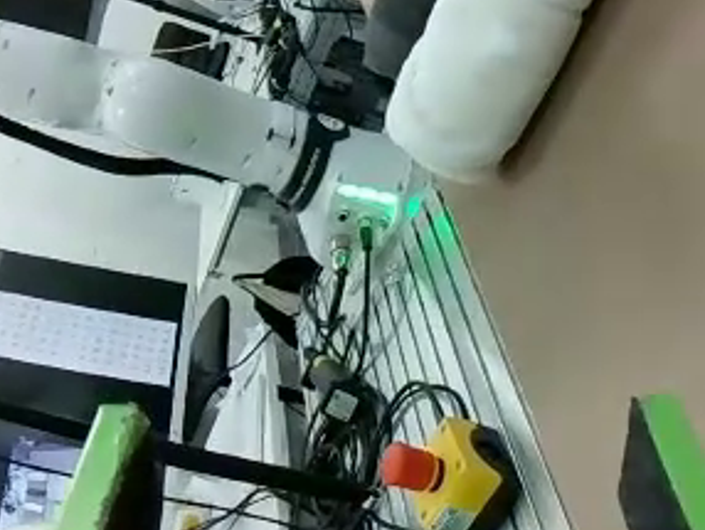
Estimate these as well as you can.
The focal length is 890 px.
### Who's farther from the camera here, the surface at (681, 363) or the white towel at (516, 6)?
the white towel at (516, 6)

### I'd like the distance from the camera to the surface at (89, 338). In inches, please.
~55.5 inches

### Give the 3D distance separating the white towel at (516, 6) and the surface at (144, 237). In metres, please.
~4.037 metres

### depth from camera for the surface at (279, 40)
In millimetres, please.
~2493 millimetres

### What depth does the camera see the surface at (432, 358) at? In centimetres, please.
~93.7 centimetres

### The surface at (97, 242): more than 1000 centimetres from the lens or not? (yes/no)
no

